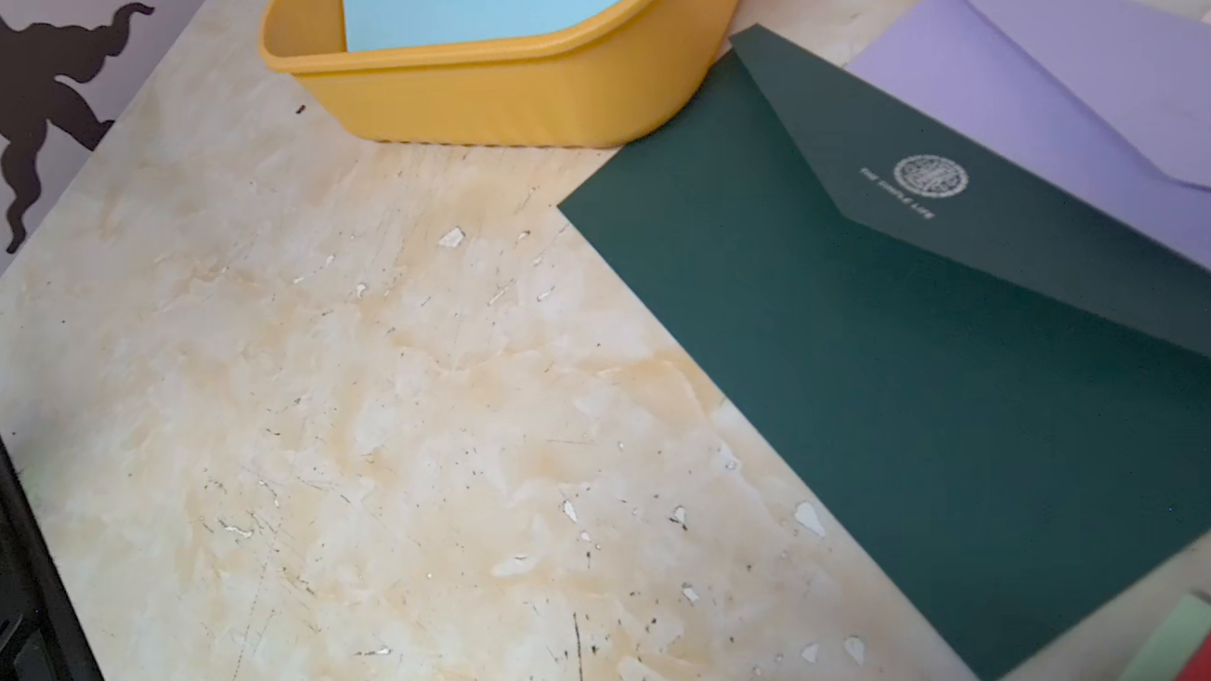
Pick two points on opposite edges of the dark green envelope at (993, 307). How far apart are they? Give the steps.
True size ≈ 22.0 cm
Opposite edges: (746, 31), (1198, 536)
Apparent size = √((1198 - 746)² + (536 - 31)²) = 678 px
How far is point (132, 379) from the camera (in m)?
0.389
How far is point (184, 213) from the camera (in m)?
0.437
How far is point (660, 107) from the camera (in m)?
0.258
